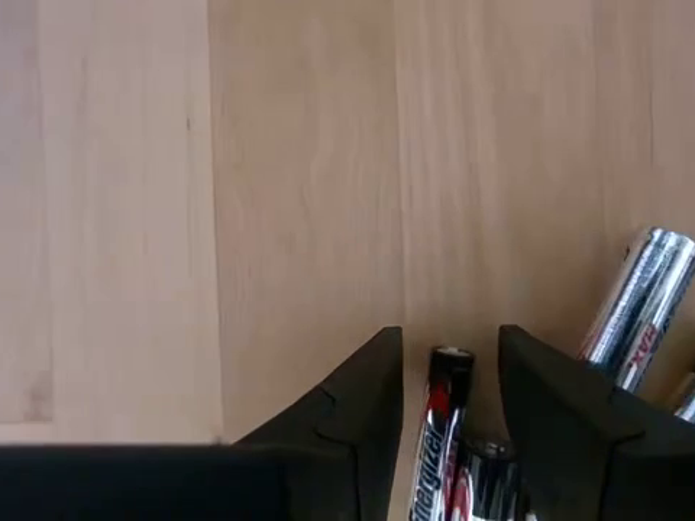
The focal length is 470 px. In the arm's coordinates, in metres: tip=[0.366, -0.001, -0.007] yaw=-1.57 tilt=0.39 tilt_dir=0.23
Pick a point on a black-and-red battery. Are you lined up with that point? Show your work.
Black-and-red battery: at (448, 420)
Going straight down, the gripper lands at: (461, 346)
Offset right in the image ~ -0.003 m
Offset up in the image ~ -0.015 m
Image right, in the arm's axes = (cos(yaw), sin(yaw)) = (cos(-1.57), sin(-1.57)) = (0.001, -1.000)
Image up, in the arm's axes = (-sin(yaw), cos(yaw)) = (1.000, 0.001)
Move = offset right * image right + offset up * image up = -0.003 * (0.001, -1.000) + (-0.015) * (1.000, 0.001) = (-0.015, 0.003) m
New position = tip + move = (0.366, -0.001) + (-0.015, 0.003) = (0.351, 0.002) m
Length of the move = sqrt((-0.015)**2 + 0.003**2) = 0.015 m
Lined up (within 0.02 m)? 0.015 < 0.02, so yes
